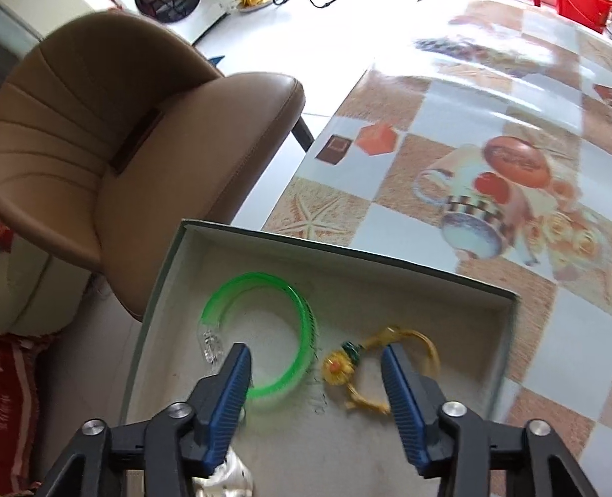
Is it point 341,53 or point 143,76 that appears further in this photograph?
point 341,53

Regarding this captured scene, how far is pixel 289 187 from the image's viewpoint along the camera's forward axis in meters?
0.224

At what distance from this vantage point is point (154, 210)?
464 millimetres

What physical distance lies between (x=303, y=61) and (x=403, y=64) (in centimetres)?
115.5

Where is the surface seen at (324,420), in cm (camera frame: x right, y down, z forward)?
(1.0, 9.7, 15.5)

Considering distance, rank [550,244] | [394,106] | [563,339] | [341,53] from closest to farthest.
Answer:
[563,339]
[550,244]
[394,106]
[341,53]

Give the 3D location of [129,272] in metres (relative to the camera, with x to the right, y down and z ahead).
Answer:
(-0.287, 0.034, 0.442)

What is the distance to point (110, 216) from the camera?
528 mm

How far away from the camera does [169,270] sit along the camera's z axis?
0.199m

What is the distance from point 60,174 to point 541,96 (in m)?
0.824

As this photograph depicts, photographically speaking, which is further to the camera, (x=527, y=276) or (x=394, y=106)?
(x=394, y=106)

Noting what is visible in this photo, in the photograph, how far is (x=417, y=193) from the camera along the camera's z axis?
0.189 metres

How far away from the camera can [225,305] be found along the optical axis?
0.197 metres

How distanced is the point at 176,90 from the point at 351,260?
2.114 ft

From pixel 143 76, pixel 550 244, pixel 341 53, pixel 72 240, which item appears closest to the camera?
pixel 550 244

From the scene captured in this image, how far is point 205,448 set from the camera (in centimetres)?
6.4

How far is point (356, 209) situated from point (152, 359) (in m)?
0.178

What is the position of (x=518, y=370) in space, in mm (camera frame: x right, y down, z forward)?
(119, 65, 131)

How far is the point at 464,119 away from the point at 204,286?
23.0 cm

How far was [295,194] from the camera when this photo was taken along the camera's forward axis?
0.720 ft

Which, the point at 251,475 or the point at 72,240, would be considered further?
the point at 72,240

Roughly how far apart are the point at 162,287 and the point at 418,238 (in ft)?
0.564

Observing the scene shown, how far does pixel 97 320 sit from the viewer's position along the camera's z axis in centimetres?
110.0
